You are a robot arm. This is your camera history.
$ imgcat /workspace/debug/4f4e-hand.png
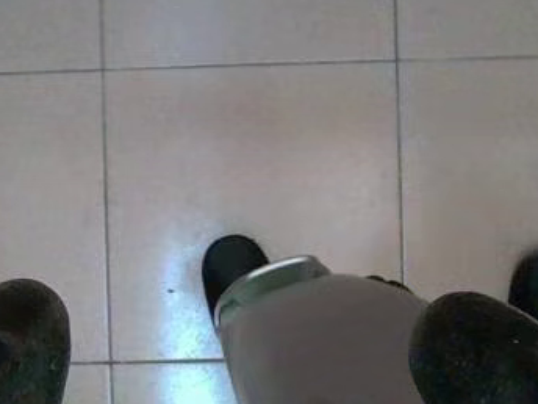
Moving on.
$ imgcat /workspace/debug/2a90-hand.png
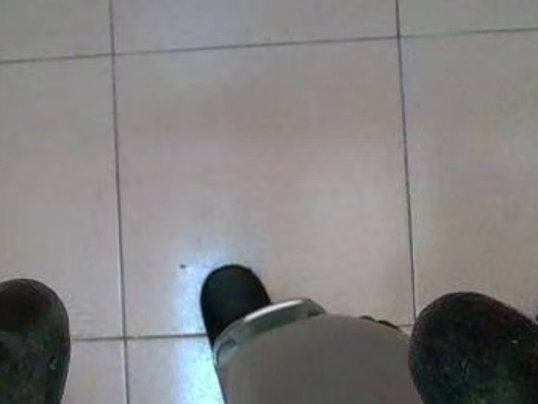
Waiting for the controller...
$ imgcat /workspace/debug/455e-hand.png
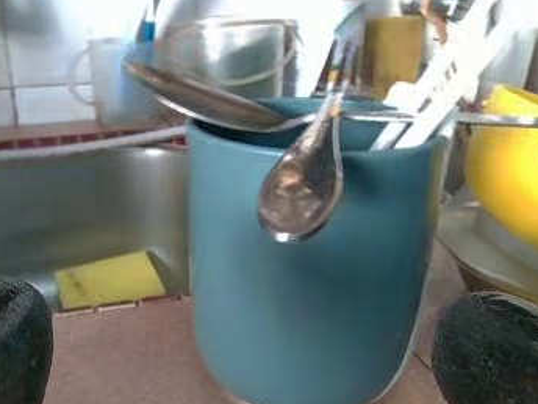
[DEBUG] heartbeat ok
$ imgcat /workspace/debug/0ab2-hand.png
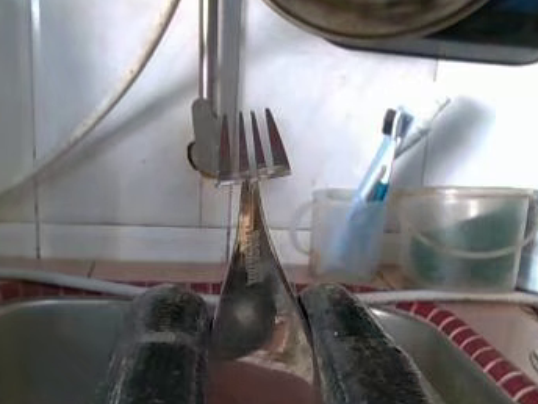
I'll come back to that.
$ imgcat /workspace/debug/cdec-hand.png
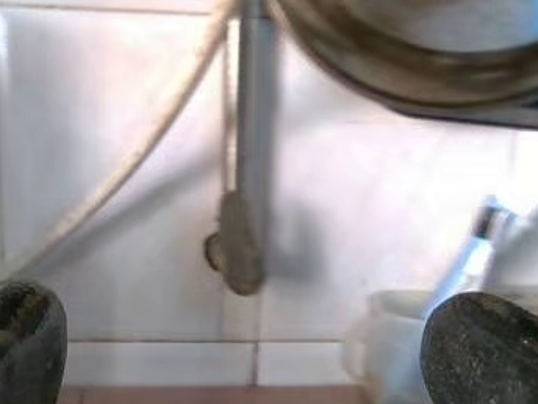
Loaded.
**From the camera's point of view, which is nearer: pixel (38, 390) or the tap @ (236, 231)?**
pixel (38, 390)

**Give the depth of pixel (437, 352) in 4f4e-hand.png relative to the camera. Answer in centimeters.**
9.7 centimeters

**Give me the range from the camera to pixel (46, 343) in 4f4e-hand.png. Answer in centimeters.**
8.6 centimeters

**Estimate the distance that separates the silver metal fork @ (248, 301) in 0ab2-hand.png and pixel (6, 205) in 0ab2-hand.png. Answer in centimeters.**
55.6 centimeters

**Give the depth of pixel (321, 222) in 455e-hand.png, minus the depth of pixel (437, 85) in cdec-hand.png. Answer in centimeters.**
-30.4 centimeters

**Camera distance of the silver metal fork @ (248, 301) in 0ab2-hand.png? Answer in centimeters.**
10.2 centimeters

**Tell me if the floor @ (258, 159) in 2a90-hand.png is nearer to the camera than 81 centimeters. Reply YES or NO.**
YES

